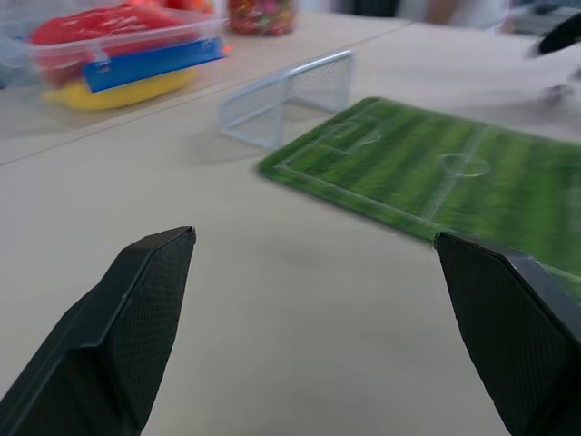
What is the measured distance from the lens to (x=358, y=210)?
0.215 metres

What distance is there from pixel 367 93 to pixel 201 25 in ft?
0.610

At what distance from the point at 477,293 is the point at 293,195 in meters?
0.158

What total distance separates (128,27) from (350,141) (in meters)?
0.238

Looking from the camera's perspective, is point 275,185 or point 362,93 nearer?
point 275,185

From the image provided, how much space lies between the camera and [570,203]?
0.222 m

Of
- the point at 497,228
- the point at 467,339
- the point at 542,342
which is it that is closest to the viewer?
the point at 542,342

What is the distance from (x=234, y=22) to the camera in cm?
63.4

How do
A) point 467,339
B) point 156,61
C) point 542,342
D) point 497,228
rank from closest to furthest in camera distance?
point 542,342, point 467,339, point 497,228, point 156,61

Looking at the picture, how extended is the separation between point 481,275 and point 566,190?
0.694 feet

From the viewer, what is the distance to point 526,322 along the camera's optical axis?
64 mm

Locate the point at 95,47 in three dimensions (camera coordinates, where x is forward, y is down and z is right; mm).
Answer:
(312, -151, -171)

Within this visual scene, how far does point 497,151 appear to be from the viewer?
27.7 cm

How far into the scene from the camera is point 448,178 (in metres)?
0.243

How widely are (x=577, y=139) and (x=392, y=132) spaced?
0.156 meters

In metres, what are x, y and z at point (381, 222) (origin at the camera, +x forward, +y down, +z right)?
(0.207, 0.002, 0.053)

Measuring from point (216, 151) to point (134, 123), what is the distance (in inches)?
3.96

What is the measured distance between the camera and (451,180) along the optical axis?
24.1 cm

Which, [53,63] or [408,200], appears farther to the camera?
[53,63]

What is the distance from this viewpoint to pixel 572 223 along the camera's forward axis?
0.672 feet

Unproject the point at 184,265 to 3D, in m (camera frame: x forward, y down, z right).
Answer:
(0.094, 0.012, -0.028)

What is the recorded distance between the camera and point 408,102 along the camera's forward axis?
367 millimetres

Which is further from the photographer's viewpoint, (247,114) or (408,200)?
(247,114)
